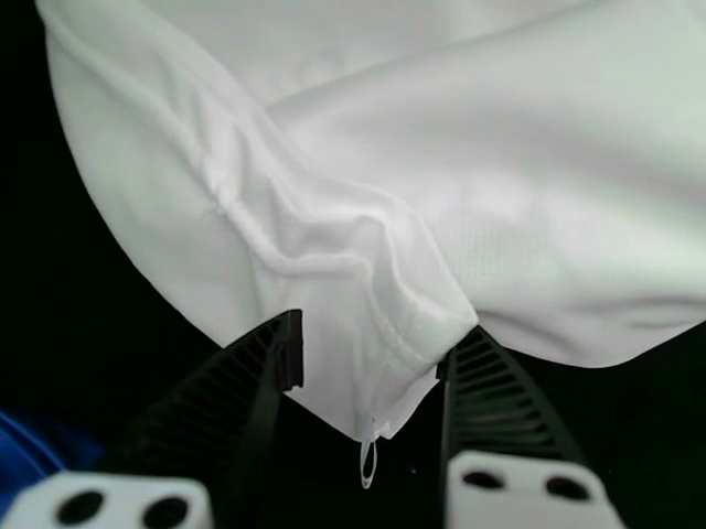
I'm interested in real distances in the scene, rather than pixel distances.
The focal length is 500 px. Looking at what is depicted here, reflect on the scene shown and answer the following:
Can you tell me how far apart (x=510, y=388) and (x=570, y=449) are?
0.059 feet

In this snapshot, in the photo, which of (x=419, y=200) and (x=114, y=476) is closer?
(x=114, y=476)

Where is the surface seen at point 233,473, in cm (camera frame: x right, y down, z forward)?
(-1.9, 3.9, 9.0)

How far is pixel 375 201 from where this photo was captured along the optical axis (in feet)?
0.458

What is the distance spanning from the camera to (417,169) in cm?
14.2

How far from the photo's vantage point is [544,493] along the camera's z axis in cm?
8.0

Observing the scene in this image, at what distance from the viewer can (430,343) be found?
0.133m

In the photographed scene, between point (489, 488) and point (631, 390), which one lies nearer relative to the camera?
point (489, 488)

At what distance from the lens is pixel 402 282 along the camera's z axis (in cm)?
13.8

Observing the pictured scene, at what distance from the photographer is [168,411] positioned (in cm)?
9.7

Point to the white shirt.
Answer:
[363, 220]

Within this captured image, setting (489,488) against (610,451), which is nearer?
(489,488)

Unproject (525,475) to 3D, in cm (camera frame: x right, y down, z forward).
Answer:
(3.0, 3.6, 8.2)

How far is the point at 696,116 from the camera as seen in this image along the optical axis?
0.135 metres

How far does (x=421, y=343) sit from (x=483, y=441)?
4.5 cm

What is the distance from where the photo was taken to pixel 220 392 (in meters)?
0.106

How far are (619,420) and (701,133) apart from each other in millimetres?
108
